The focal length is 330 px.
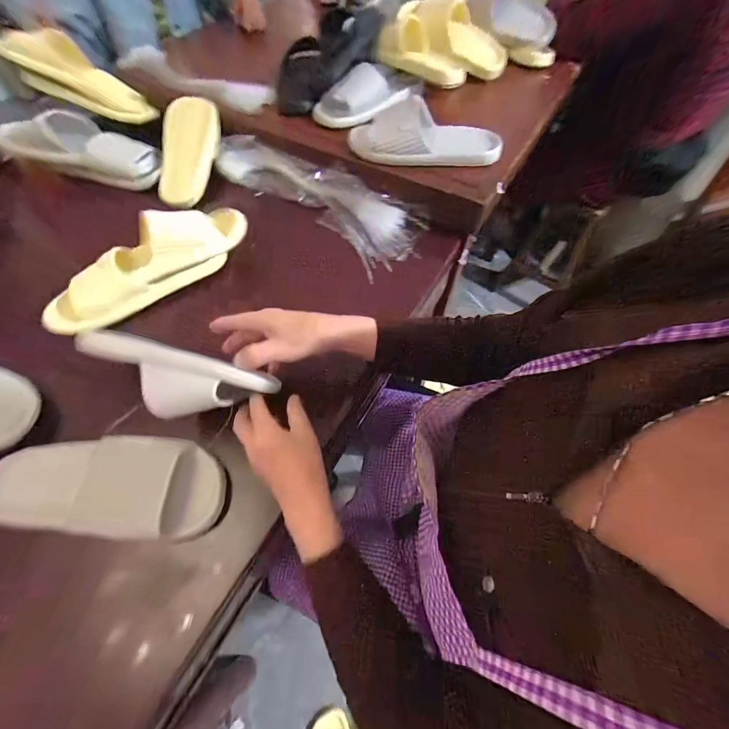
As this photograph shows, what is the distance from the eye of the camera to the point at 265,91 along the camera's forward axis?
68.7 cm

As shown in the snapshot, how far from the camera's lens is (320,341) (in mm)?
358

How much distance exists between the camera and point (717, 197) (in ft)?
3.993

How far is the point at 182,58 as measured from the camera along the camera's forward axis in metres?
1.012

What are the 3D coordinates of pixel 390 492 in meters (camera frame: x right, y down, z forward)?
(0.045, 0.220, 0.572)

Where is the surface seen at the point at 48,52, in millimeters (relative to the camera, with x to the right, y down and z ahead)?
(-621, -615, 652)

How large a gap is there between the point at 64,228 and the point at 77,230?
2.4 centimetres

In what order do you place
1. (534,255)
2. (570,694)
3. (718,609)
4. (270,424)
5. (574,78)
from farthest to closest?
(534,255)
(574,78)
(270,424)
(570,694)
(718,609)

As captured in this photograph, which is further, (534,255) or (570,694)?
(534,255)

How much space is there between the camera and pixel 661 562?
131mm

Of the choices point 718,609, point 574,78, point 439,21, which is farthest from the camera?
point 574,78

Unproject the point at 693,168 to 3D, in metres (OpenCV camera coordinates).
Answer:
(1.056, -0.627, 1.061)

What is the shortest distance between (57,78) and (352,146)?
60.6cm

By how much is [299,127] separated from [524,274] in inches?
50.13

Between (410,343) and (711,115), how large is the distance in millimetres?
1158

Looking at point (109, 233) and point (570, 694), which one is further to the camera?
point (109, 233)

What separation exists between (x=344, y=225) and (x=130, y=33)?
3.087 feet

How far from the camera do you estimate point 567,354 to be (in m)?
0.221

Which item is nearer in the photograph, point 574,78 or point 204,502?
point 204,502

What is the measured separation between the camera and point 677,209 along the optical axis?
119.2cm

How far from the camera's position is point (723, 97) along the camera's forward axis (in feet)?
2.961

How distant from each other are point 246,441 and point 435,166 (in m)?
0.545

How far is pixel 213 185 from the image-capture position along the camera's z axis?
0.691 meters
